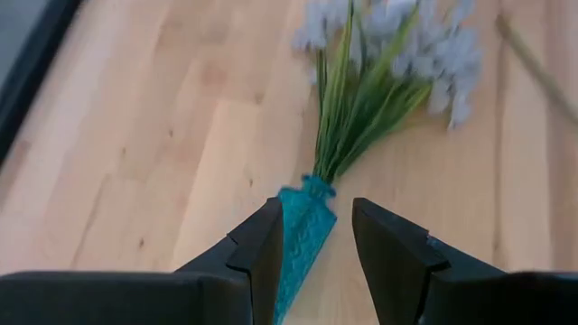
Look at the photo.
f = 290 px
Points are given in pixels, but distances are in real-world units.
Measure point (346, 128) to point (86, 123), straight line.
=> 10.8 in
Measure point (157, 190) to point (247, 255), straight line.
=> 10.0 in
Measure point (123, 232) to point (73, 97), straight line.
=> 6.6 in
How far does point (157, 190) lie from the point of view of this shot?
=> 11.3 in
How far into the scene is point (247, 255), counting from the camera?
=> 2.5 in
which one closer to camera, point (86, 123) or point (346, 128)?
=> point (346, 128)
Work out whether point (73, 97) or point (123, 232) is the more distant one.
=> point (73, 97)
Let me know the depth of point (22, 23).
=> 13.1 in
